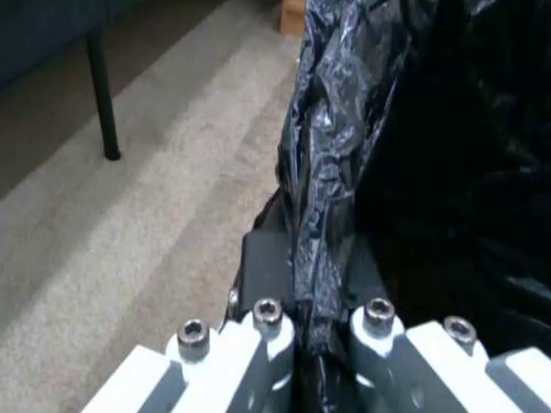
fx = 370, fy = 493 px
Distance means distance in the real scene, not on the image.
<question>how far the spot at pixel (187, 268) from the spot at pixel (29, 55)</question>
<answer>About 28.5 cm, straight-line.</answer>
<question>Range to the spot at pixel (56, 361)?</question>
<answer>43.7 cm from the camera.</answer>
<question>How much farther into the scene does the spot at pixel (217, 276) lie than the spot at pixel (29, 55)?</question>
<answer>Roughly 9.9 cm farther from the camera.</answer>
